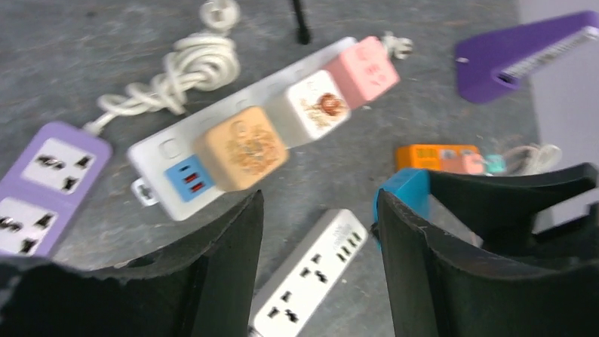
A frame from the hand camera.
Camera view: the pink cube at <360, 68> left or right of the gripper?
My answer: right.
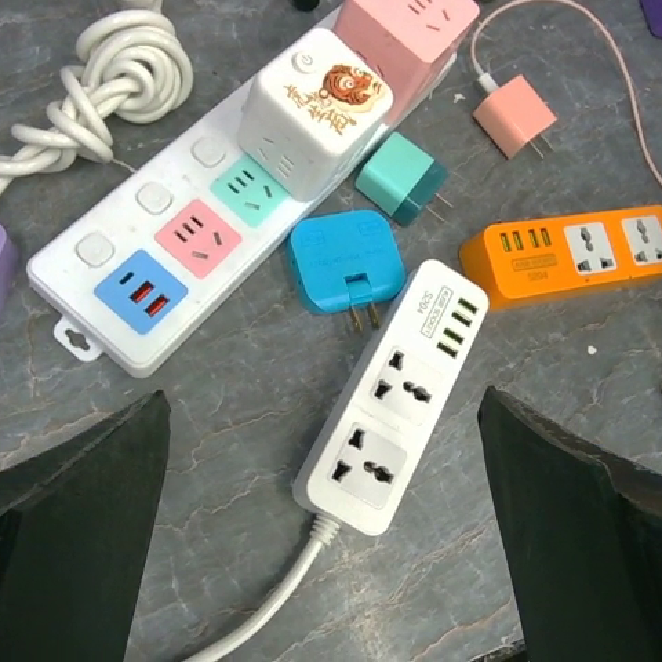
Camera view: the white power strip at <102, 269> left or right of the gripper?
My answer: left.
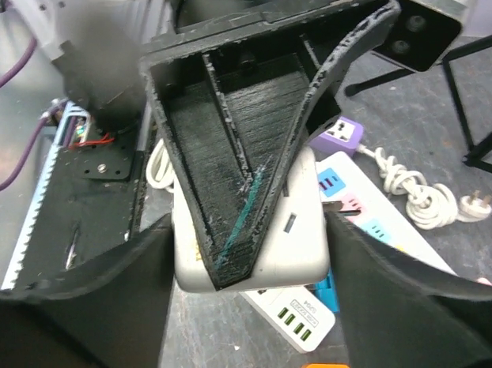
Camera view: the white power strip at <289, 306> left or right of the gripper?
My answer: right.
